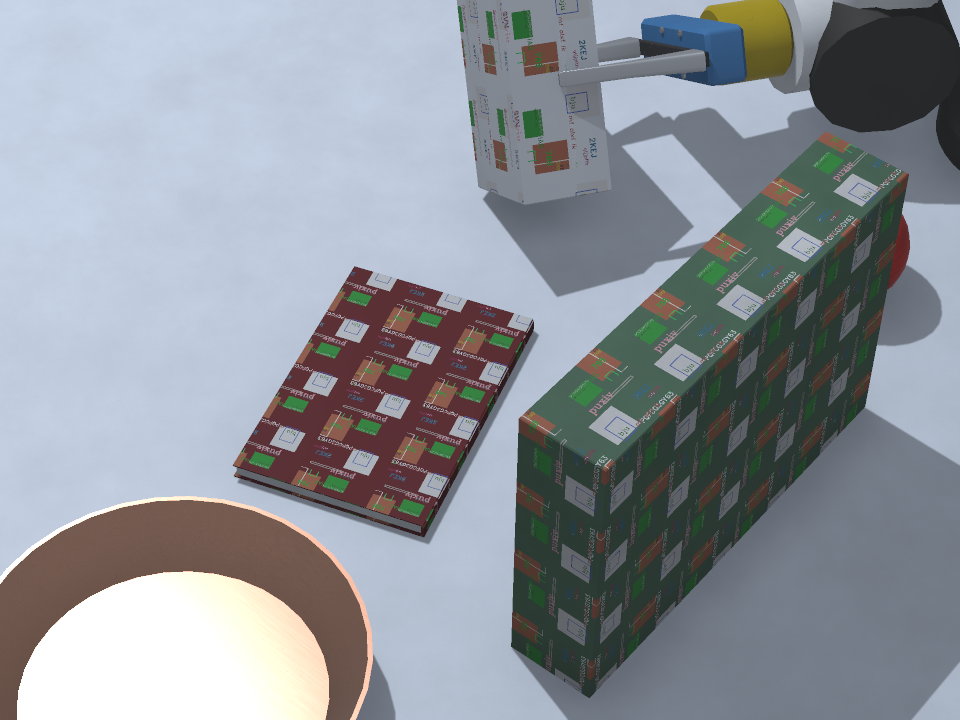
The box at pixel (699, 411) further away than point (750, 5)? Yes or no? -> no
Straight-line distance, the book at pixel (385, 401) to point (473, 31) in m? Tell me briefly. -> Around 0.28m, point to point.
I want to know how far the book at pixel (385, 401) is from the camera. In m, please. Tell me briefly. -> 1.63m or so.
